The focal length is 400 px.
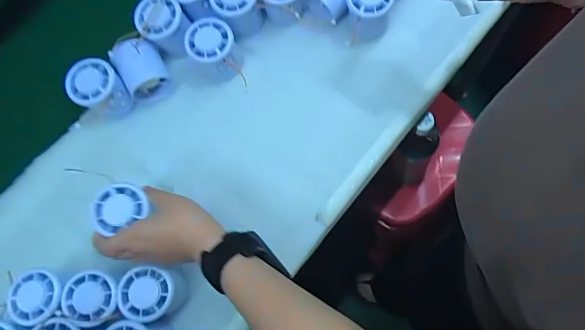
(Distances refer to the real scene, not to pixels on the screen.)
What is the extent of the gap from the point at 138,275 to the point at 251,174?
169 mm

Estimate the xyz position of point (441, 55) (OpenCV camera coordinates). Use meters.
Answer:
(0.195, -0.142, 0.508)

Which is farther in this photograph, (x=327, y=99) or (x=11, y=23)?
(x=11, y=23)

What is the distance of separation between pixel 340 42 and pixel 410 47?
0.093 meters

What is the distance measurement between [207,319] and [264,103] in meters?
0.272

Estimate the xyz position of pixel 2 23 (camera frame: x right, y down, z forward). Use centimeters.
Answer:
(-43.6, -21.4, 68.1)

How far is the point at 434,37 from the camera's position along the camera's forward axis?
51.3 cm

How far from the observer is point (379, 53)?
51.9cm

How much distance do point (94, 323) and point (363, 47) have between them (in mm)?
440

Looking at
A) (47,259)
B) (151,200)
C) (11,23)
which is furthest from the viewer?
(11,23)

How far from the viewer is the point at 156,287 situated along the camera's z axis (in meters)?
0.428

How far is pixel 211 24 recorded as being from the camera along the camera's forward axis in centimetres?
49.5

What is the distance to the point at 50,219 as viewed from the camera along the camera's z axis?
523mm

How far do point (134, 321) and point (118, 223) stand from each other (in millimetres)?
101

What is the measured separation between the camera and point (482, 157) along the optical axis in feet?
0.675

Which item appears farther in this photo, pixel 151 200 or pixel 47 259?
pixel 47 259

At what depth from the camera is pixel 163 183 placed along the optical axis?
51.6 centimetres

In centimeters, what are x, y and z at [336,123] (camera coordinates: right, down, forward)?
(5.8, -5.3, 51.6)

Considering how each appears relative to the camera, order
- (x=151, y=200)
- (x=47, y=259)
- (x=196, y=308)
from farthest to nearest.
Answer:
(x=47, y=259) → (x=196, y=308) → (x=151, y=200)

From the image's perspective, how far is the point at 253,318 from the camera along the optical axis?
33.8 centimetres

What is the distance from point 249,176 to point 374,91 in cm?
19.4

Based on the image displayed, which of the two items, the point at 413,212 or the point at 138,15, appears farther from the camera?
the point at 413,212

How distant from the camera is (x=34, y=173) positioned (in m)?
0.539
